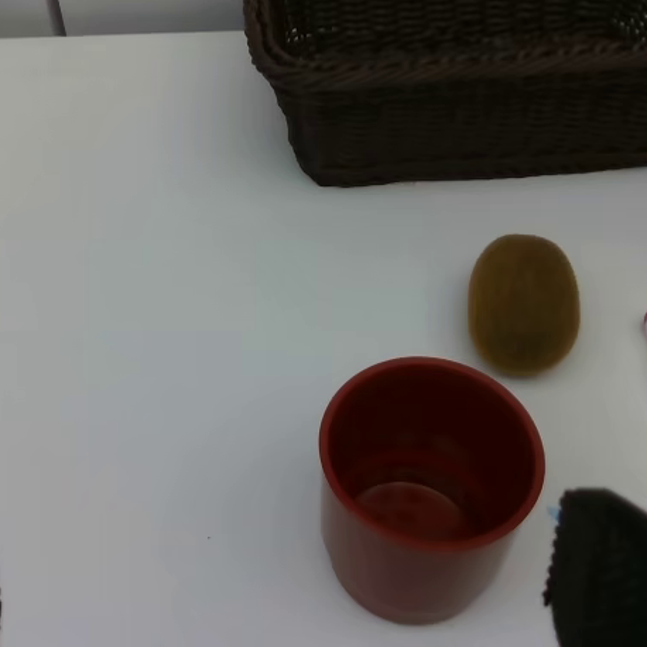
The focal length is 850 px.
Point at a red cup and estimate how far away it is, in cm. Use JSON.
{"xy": [431, 452], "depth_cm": 38.9}
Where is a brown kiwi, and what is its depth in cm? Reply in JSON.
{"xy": [526, 300], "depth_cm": 44.0}
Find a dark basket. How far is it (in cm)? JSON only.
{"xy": [406, 74], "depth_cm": 45.4}
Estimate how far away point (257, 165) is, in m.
0.57
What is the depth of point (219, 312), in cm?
49.1
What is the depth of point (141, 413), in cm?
44.8
